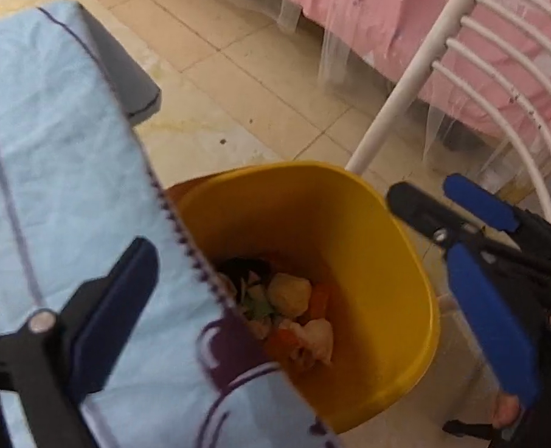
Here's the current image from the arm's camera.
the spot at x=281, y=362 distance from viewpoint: 44.9 centimetres
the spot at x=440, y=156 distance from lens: 124.9 centimetres
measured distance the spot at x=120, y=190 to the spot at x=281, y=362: 34.7 centimetres
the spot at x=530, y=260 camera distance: 13.4 centimetres
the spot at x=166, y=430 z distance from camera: 12.7 centimetres
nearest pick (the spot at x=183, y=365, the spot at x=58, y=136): the spot at x=183, y=365
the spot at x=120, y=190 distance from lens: 16.9 centimetres
